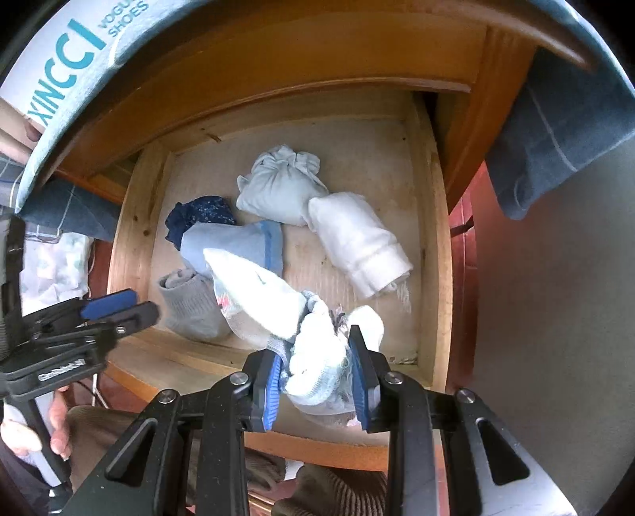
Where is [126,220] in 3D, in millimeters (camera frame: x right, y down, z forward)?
(-250, -64, 245)

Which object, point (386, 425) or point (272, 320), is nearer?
point (386, 425)

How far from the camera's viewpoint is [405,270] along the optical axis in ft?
0.550

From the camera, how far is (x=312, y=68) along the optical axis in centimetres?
9.6

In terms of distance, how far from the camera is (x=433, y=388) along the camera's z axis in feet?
0.428

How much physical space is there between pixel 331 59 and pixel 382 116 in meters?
0.186

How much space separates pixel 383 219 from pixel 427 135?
0.092m

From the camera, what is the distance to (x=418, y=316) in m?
0.203

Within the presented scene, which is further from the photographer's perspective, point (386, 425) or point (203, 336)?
point (203, 336)

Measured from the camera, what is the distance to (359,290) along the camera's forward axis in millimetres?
185

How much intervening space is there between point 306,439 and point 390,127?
29.9 cm

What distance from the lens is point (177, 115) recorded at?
12.3 cm

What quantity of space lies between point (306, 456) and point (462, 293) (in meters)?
0.464

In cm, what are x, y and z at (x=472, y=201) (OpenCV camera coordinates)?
(28.3, -12.2, 36.3)

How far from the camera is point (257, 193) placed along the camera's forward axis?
217 millimetres

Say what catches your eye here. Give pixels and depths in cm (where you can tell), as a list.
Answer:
- light blue roll [234, 246]
- open wooden drawer [433, 254]: 16.0 cm
- white roll [357, 242]: 17.4 cm
- grey roll [191, 306]: 19.7 cm
- white XINCCI shoe box [76, 52]
- blue cloth [556, 131]

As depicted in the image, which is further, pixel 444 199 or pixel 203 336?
pixel 203 336

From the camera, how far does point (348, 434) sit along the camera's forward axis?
0.307 ft
